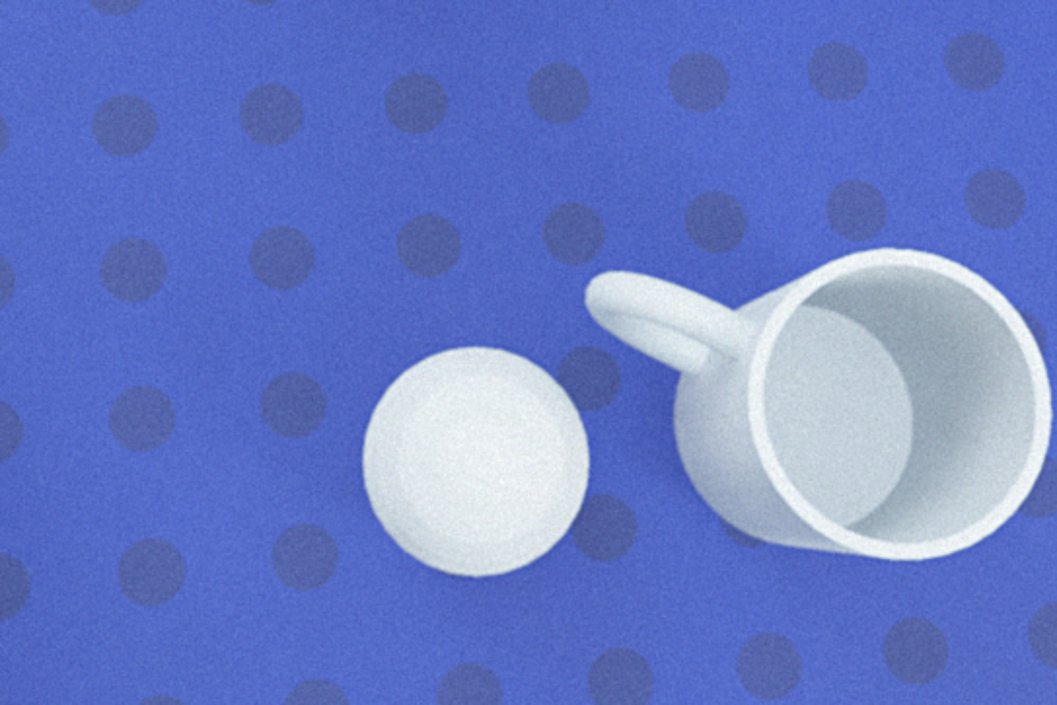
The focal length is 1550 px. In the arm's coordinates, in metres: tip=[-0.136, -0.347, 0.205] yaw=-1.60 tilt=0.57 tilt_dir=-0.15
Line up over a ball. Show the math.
Ball: pixel (475, 462)
Spot straight below the gripper: (442, 553)
Gap right in the picture ~ 0.006 m
Gap up in the picture ~ 0.022 m
Picture right, in the arm's axes = (cos(yaw), sin(yaw)) = (cos(-1.60), sin(-1.60)) = (-0.029, -1.000)
Picture up, in the arm's axes = (-sin(yaw), cos(yaw)) = (1.000, -0.029)
Move = gap right * picture right + gap up * picture up = 0.006 * (-0.029, -1.000) + 0.022 * (1.000, -0.029) = (0.022, -0.007) m
New position = tip + move = (-0.136, -0.347) + (0.022, -0.007) = (-0.114, -0.354) m
Distance to move = sqrt(0.022**2 + (-0.007)**2) = 0.023 m
Lined up before the move (within 0.02 m)? 0.023 >= 0.02, so no
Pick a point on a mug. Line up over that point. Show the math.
Mug: pixel (849, 402)
Spot straight below the gripper: (442, 553)
Gap right in the picture ~ 0.113 m
Gap up in the picture ~ 0.042 m
Picture right, in the arm's axes = (cos(yaw), sin(yaw)) = (cos(-1.60), sin(-1.60)) = (-0.029, -1.000)
Picture up, in the arm's axes = (-sin(yaw), cos(yaw)) = (1.000, -0.029)
Move = gap right * picture right + gap up * picture up = 0.113 * (-0.029, -1.000) + 0.042 * (1.000, -0.029) = (0.039, -0.114) m
New position = tip + move = (-0.136, -0.347) + (0.039, -0.114) = (-0.097, -0.461) m
Distance to move = sqrt(0.039**2 + (-0.114)**2) = 0.120 m
Lined up before the move (within 0.02 m)? 0.120 >= 0.02, so no
